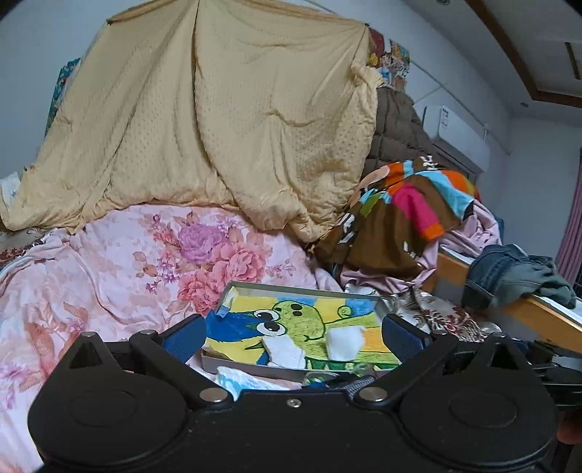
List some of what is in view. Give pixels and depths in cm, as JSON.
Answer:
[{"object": "yellow quilt", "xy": [226, 127], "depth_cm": 86.7}, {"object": "shallow grey tray", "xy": [302, 289], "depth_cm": 60.8}, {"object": "brown multicoloured garment", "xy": [400, 211], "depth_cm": 66.6}, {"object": "pink floral bedsheet", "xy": [120, 262], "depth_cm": 50.6}]

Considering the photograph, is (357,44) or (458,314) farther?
(357,44)

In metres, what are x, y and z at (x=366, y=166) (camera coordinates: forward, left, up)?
(0.851, -0.240, 0.280)

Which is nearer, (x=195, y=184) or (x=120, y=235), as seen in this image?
(x=120, y=235)

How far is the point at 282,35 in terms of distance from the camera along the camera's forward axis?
37.95 inches

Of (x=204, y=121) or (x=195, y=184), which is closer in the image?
(x=195, y=184)

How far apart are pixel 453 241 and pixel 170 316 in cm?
71.1

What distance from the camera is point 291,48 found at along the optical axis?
98.9 centimetres

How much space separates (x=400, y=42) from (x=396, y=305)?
1.687m

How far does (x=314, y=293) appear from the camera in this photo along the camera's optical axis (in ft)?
2.019

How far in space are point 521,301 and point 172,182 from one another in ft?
3.022

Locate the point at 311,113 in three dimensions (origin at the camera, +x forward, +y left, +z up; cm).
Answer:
(96.0, -6.8, 53.5)

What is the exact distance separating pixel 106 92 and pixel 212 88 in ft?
1.383

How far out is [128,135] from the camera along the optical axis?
66.5 centimetres

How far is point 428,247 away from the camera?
2.148ft

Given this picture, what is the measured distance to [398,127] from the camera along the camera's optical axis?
84.0 cm

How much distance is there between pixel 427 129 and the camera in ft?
4.903

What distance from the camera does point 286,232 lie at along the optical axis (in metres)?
0.811
